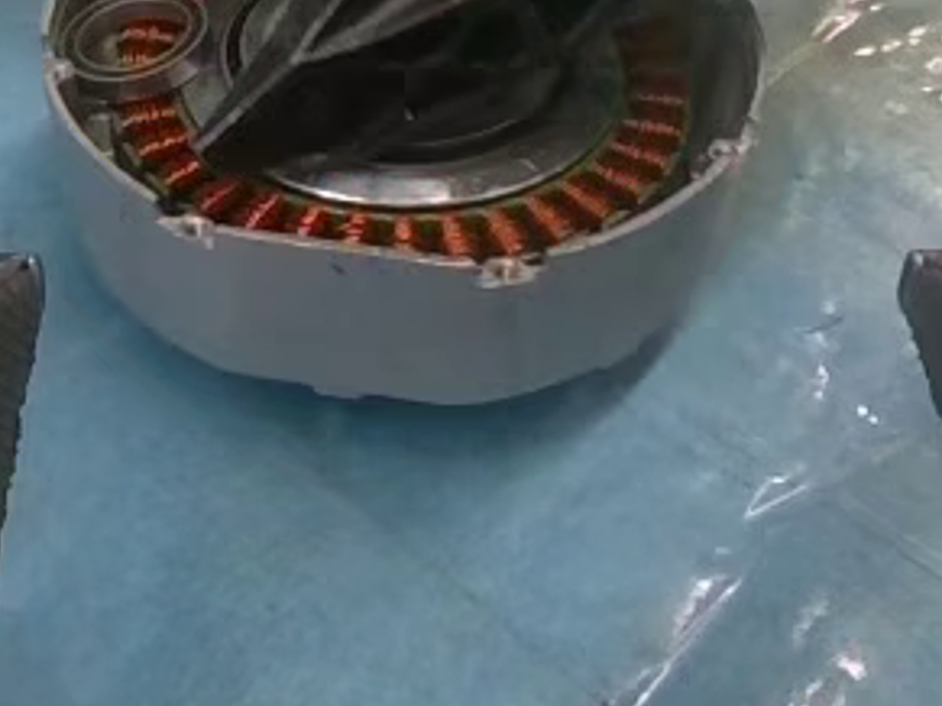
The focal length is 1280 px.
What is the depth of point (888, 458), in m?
0.16
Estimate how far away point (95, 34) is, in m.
0.17
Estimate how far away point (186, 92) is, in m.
0.16
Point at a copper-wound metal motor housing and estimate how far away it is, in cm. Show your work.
Location: (509, 270)
Opposite edges: (68, 164), (730, 199)
Span in the image = √((730 − 68)² + (199 − 164)²) = 663 px
True span ≈ 8.0 cm
Distance from the camera = focal length × true span / span in the image = 1280 × 8.0 / 663 = 15.4 cm
